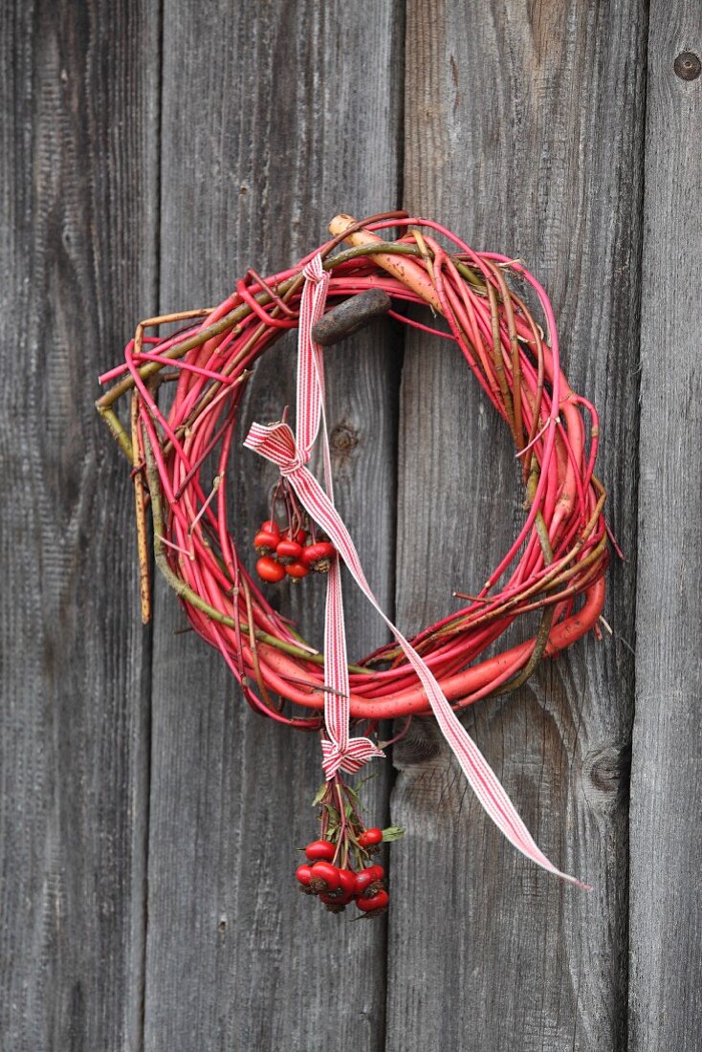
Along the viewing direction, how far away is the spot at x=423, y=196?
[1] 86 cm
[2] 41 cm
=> 1
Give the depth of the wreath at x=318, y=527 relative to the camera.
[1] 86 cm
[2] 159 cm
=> 1
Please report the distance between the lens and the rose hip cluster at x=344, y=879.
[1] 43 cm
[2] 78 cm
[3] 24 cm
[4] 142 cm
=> 2
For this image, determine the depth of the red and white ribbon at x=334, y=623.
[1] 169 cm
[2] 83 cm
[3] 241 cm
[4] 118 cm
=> 2
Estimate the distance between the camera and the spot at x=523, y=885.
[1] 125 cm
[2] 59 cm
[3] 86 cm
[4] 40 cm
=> 3
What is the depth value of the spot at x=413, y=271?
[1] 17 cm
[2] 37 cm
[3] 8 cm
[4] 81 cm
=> 4
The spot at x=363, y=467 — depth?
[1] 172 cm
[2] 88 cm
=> 2
